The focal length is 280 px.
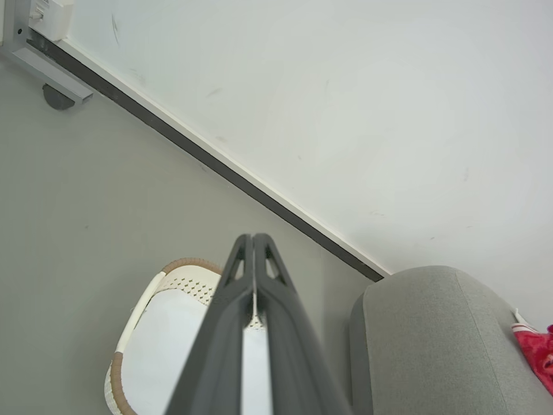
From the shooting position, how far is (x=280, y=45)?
2.040 feet

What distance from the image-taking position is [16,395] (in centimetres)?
30.4

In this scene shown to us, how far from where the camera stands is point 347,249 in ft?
3.128

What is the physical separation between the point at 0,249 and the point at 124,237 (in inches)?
7.64

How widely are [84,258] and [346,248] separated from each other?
2.479 ft

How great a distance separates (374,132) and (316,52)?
0.765 feet

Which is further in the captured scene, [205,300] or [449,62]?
[449,62]

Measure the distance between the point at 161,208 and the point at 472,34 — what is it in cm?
73.4

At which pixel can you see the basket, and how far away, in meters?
(178,282), 0.451 meters

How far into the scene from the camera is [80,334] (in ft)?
1.284

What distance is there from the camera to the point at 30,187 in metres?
0.467

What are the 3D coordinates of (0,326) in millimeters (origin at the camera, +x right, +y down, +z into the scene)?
(-383, 165, 333)

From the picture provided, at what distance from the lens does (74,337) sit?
0.383m

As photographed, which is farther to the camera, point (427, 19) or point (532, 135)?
point (532, 135)

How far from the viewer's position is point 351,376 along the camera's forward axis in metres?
0.653

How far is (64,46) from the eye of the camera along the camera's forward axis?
0.638 m

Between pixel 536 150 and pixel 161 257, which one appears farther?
pixel 536 150

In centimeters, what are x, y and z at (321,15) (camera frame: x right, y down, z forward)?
(9.1, -38.7, 58.3)
